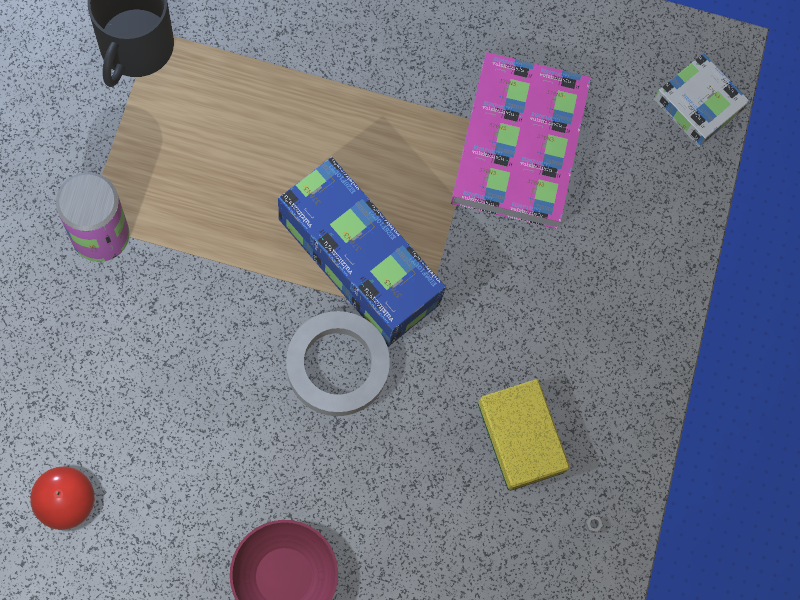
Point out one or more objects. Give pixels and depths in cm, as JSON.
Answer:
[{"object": "bowl", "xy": [284, 564], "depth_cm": 164.7}, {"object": "sponge", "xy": [523, 435], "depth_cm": 167.4}]

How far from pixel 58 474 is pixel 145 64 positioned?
48.7cm

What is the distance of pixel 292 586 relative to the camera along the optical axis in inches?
64.62

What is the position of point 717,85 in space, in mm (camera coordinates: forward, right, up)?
(1805, 378, 255)

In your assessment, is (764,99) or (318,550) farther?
(764,99)

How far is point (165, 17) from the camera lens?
1706 mm

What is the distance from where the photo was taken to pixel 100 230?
5.318 ft

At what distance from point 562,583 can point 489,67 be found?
1.980ft

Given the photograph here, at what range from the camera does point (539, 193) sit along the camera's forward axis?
175.5 centimetres

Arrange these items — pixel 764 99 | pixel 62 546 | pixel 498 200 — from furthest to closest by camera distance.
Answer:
pixel 764 99
pixel 498 200
pixel 62 546

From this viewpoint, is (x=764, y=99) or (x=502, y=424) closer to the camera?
(x=502, y=424)

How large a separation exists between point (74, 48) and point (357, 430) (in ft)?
1.854

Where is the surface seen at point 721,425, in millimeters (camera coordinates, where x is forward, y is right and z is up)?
(2476, 524, -205)

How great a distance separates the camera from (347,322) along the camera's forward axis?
1.703 m

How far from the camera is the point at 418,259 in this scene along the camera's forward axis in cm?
167.1

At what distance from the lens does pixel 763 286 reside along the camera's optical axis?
2545mm

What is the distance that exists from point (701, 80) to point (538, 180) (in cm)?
23.8

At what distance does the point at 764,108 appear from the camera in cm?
263.2
